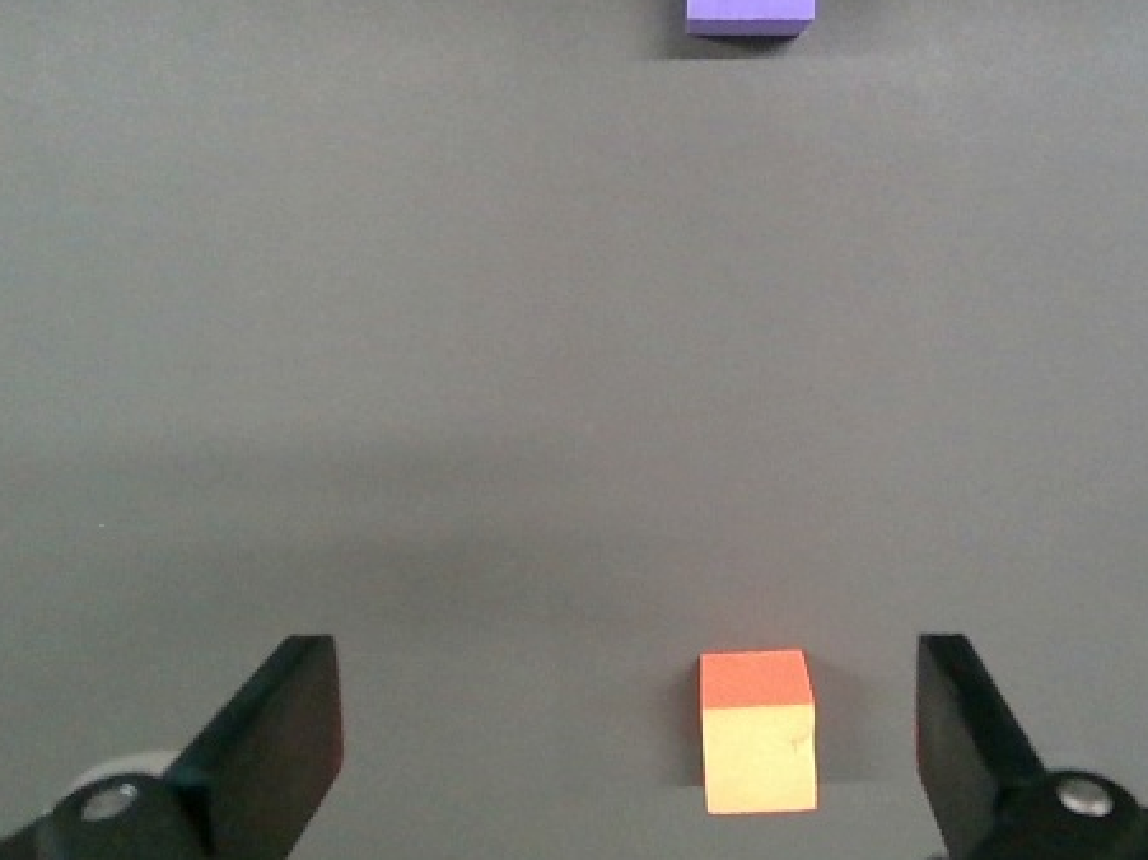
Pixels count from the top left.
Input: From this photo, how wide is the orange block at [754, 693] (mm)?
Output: 59 mm
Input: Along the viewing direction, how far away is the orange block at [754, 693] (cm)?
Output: 54.1 cm
